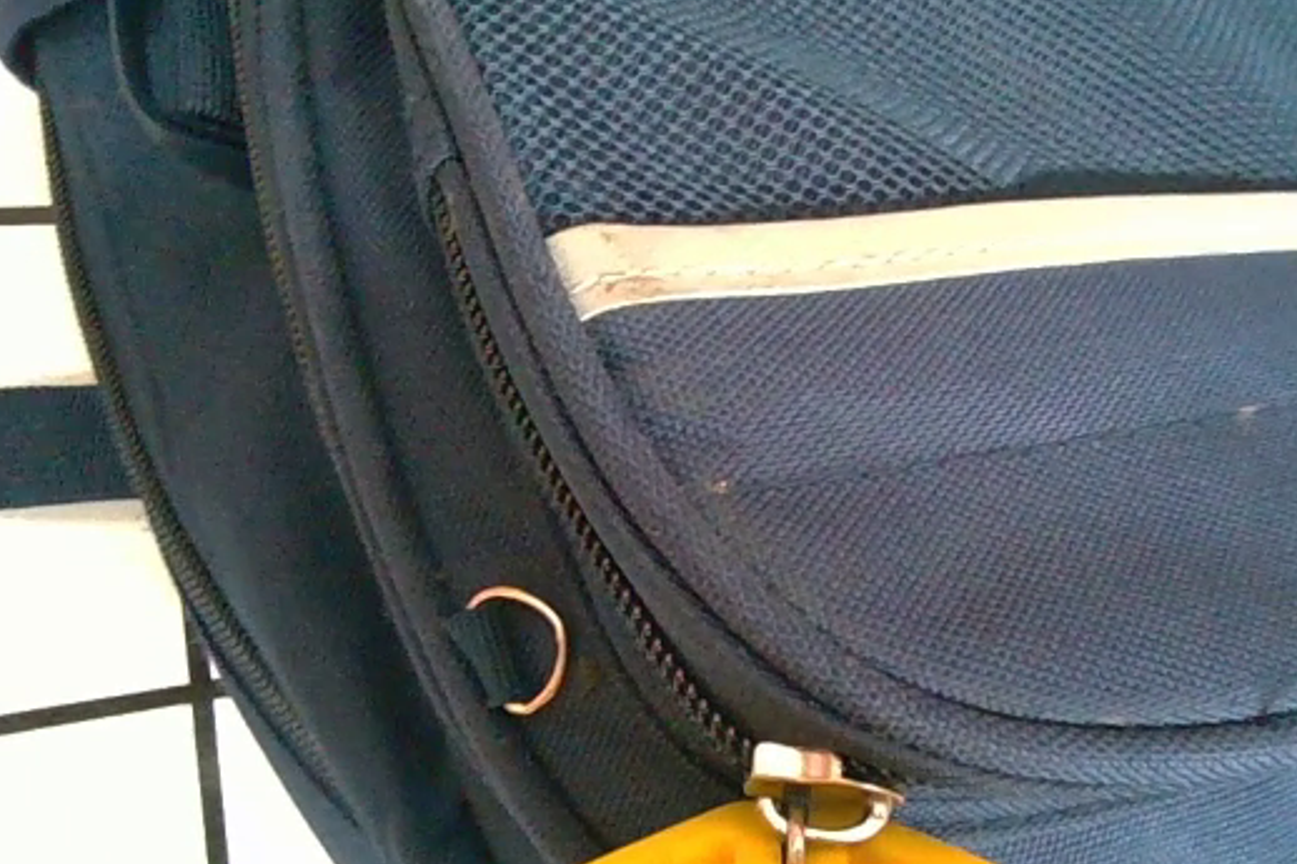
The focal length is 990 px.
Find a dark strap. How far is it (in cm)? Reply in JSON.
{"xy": [48, 447], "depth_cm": 18.9}
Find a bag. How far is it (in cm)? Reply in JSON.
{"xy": [977, 341], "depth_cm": 11.0}
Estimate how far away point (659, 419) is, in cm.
9.5
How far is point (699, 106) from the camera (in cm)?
10.9
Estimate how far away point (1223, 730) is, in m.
0.098
